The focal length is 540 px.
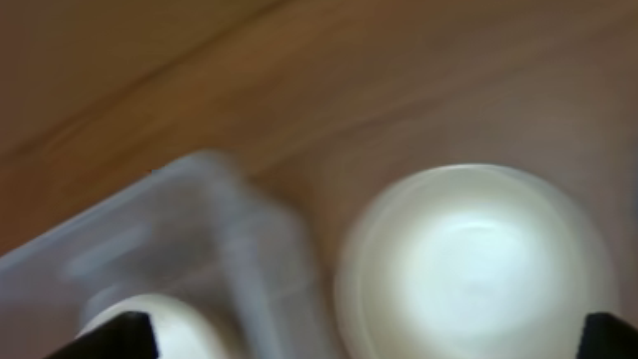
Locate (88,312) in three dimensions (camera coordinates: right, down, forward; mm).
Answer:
(-213, 122, 520)

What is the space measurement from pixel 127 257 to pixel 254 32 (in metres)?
0.25

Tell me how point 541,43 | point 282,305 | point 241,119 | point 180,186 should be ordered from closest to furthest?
point 180,186 → point 541,43 → point 282,305 → point 241,119

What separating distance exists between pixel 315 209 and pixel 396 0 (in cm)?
20.7

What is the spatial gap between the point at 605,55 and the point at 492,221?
0.523ft

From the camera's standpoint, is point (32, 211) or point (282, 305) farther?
point (32, 211)

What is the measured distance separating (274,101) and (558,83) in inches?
10.18

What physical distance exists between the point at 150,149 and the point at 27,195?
0.18 metres

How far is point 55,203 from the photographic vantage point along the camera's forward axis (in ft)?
2.02

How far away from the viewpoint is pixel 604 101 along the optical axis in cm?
39.4

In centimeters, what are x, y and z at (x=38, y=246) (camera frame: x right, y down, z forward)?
(-21.6, 5.1, 43.2)

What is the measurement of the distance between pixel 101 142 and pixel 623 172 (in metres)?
0.52

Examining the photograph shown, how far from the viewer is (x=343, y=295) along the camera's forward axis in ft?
1.50

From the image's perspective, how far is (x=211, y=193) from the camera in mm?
363

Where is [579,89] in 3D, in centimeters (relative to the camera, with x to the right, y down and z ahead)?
(20.5, -7.1, 40.3)

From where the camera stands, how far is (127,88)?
1.981 feet

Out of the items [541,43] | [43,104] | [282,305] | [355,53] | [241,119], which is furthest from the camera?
[43,104]

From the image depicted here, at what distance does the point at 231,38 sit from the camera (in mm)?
558

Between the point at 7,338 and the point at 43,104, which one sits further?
the point at 43,104

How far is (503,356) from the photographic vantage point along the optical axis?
0.39 m

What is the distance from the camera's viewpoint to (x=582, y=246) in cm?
38.5

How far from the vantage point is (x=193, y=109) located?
0.56m
